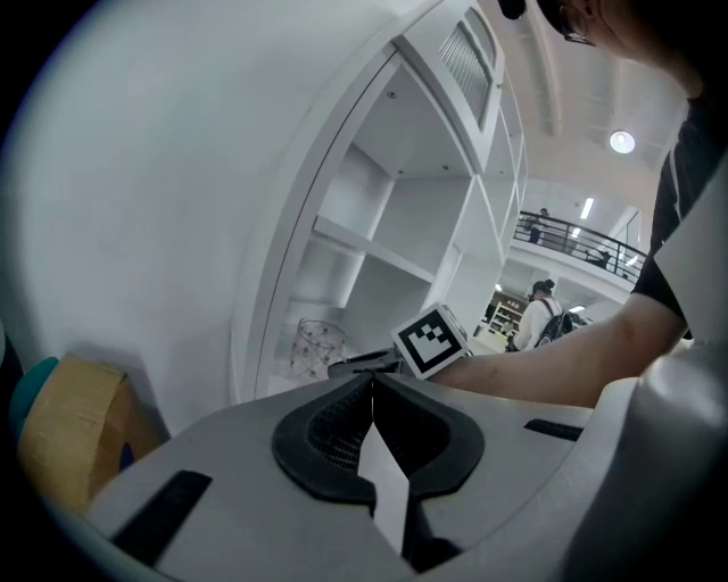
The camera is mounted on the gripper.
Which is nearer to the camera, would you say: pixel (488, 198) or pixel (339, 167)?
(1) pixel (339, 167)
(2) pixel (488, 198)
(1)
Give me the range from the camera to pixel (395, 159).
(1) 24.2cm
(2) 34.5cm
(2)
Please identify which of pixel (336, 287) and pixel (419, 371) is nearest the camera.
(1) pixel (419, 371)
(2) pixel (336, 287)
(1)
